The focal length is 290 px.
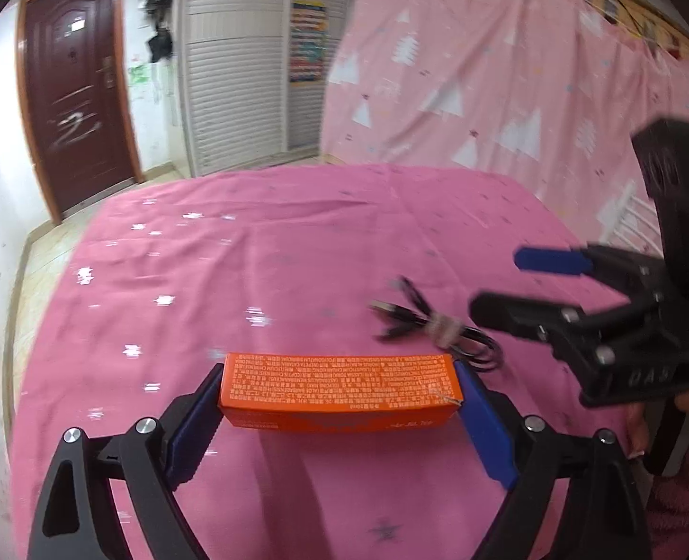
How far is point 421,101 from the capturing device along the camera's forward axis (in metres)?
1.132

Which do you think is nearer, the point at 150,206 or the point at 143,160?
the point at 150,206

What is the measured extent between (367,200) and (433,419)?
0.220m

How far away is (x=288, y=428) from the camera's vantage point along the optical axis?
0.103 meters

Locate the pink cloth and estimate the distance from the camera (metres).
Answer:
[290, 249], 0.213 metres

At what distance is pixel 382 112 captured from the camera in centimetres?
128.0

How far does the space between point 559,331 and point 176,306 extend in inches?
7.97

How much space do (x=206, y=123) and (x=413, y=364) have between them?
6.559ft

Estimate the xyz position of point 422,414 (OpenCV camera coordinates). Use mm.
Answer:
(30, 51, 99)

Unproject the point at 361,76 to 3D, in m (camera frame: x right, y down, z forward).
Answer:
(0.094, -1.071, 1.263)

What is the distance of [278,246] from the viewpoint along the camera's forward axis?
215 millimetres

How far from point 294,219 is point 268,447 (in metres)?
0.182

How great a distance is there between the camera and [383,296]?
0.188 metres

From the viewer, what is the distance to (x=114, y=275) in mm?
174

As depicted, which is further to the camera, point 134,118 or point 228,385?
point 134,118

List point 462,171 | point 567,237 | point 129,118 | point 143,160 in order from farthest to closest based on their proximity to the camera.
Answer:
point 143,160, point 129,118, point 462,171, point 567,237

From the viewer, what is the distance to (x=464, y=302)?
190 mm

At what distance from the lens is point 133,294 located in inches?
6.48
